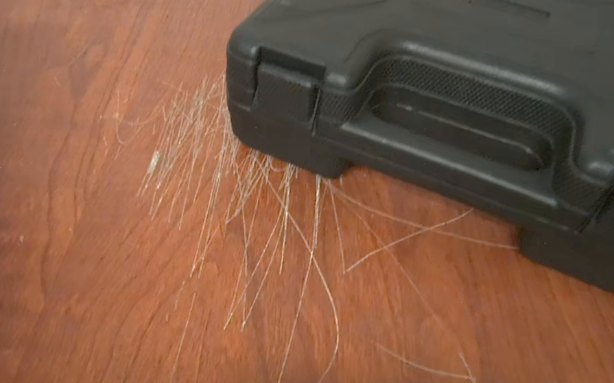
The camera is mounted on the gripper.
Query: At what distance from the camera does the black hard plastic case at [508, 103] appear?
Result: 0.206 meters
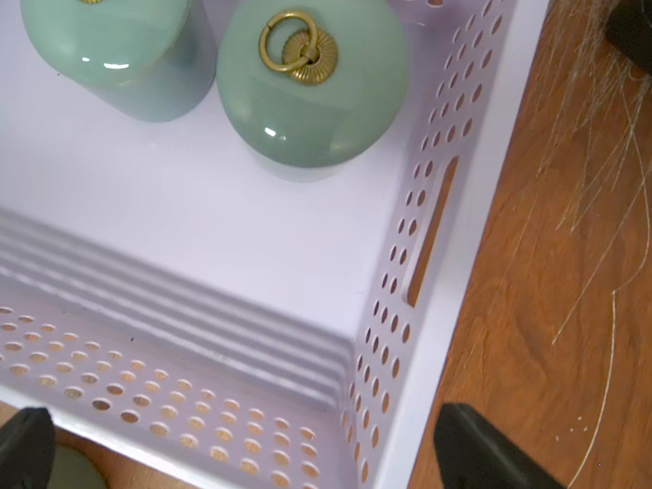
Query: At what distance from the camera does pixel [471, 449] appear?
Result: 0.094 meters
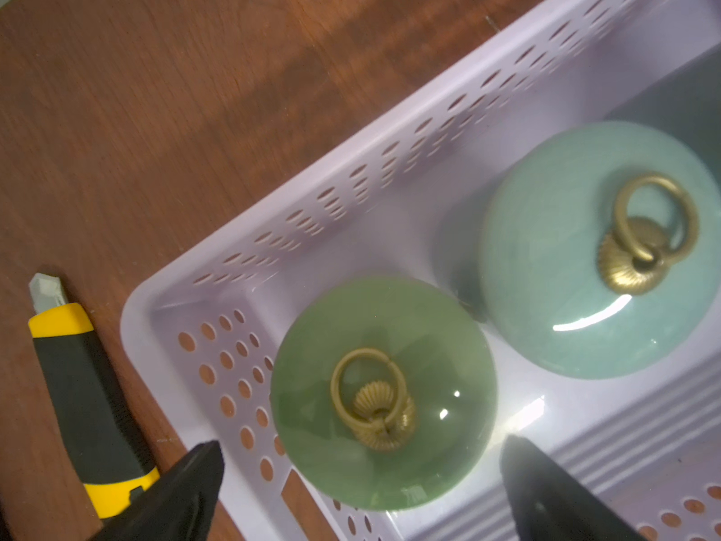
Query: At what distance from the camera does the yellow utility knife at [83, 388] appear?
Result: 0.186 meters
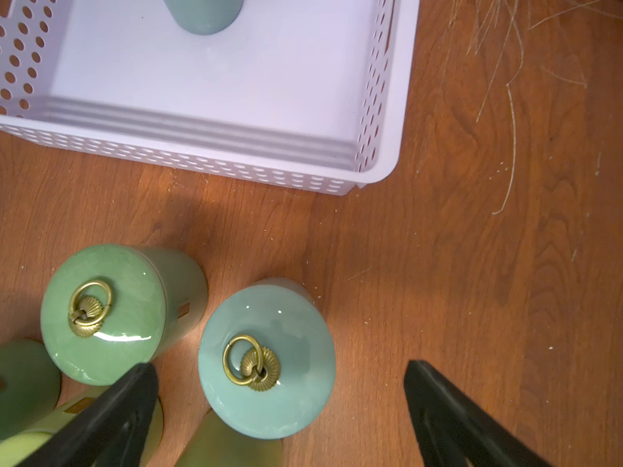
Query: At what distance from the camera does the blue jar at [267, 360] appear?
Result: 0.137 meters
